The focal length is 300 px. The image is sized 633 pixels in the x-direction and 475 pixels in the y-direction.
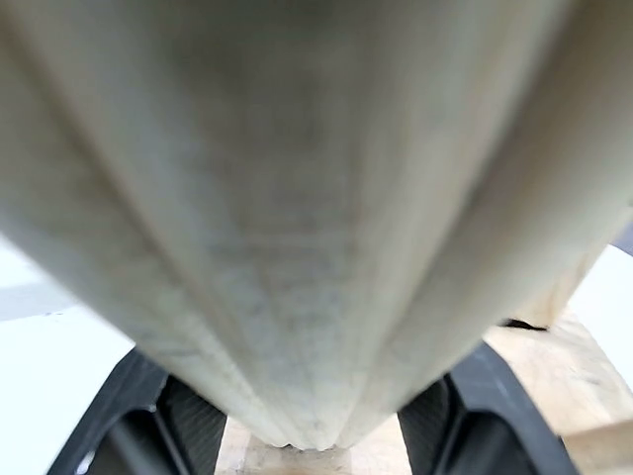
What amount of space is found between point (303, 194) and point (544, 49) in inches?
1.26

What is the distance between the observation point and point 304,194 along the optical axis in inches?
1.60

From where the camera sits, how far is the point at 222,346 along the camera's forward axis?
0.193 feet

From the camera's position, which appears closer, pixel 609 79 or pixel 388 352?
pixel 609 79

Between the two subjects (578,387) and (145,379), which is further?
(578,387)

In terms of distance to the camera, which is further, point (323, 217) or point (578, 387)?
point (578, 387)

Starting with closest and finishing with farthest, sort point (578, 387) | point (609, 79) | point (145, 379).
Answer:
point (609, 79) < point (145, 379) < point (578, 387)

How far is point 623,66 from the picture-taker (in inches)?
1.38

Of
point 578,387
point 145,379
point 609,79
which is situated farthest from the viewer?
point 578,387

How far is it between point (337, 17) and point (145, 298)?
48 mm

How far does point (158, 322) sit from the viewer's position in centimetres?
5.4

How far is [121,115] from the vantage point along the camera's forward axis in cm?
3.7

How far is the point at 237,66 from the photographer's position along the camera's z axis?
34 mm

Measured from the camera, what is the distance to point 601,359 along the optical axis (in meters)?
0.15

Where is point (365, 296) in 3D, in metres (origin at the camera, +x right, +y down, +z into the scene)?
(0.009, 0.007, 0.050)

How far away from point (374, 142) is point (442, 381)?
4.6cm

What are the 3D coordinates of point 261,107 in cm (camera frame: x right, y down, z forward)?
(-0.6, -1.8, 3.6)

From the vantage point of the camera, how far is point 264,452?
10.1 centimetres

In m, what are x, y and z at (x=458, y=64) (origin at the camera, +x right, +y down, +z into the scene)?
(0.017, -0.022, 0.034)

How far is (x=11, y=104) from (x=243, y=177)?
30 millimetres

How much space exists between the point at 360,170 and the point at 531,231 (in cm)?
2.6

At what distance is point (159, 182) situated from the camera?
0.133 feet
